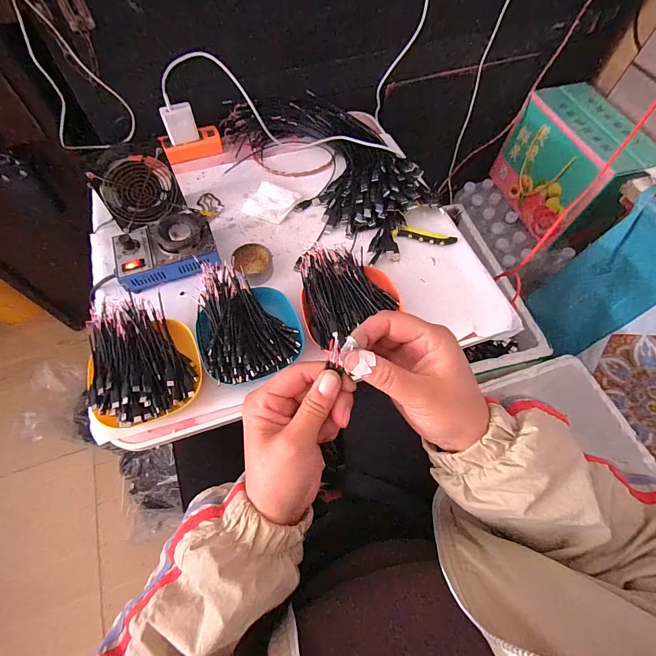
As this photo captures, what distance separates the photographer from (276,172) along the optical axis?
662mm

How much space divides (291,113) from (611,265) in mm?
701

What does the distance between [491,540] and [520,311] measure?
0.726m

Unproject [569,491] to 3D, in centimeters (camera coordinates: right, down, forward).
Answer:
(16.8, 11.5, 24.1)

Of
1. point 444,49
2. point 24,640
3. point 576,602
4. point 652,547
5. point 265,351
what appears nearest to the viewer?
point 576,602

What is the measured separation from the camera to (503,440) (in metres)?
0.245

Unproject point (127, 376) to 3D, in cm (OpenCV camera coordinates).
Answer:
(-24.6, 6.1, 39.9)

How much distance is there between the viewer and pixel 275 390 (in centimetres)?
24.1

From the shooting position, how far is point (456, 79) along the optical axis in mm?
796

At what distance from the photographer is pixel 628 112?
0.843 metres

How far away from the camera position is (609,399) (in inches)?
29.70

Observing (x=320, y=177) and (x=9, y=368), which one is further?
(x=9, y=368)

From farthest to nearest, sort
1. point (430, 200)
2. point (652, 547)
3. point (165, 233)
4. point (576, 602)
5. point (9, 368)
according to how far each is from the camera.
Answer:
point (9, 368)
point (430, 200)
point (165, 233)
point (652, 547)
point (576, 602)

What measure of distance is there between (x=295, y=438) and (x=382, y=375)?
73 millimetres

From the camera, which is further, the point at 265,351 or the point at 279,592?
the point at 265,351

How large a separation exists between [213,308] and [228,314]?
2.4 centimetres

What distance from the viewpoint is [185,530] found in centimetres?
23.7

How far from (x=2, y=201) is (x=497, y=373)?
119.2cm

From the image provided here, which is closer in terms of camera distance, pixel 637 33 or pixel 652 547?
pixel 652 547

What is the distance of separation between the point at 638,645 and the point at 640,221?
2.278 feet

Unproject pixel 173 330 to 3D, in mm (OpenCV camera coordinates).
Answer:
(-216, 5, 458)

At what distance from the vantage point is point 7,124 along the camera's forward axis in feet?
1.848

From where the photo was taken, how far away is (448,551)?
0.272 meters
